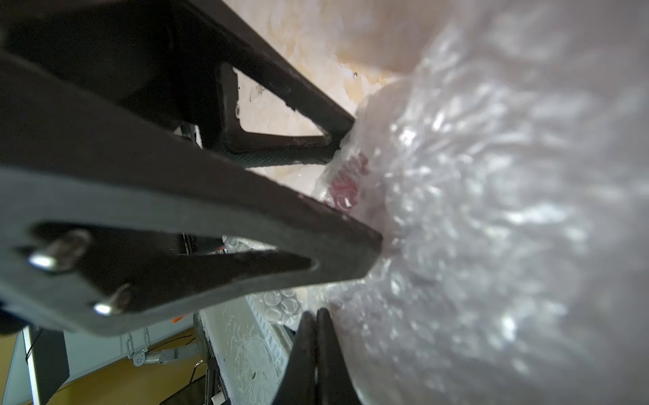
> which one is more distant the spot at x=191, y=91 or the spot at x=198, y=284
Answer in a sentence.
Of the spot at x=191, y=91 and the spot at x=198, y=284, the one sitting further away is the spot at x=191, y=91.
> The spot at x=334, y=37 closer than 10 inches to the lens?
Yes
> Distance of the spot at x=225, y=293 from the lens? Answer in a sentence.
From the lens, the spot at x=225, y=293 is about 2.7 inches away.
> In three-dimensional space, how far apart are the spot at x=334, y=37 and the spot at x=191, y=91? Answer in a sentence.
A string stretched from the spot at x=334, y=37 to the spot at x=191, y=91 would measure 5.4 inches.
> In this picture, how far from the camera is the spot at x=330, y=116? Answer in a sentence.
In camera coordinates, the spot at x=330, y=116 has a depth of 3.7 inches.
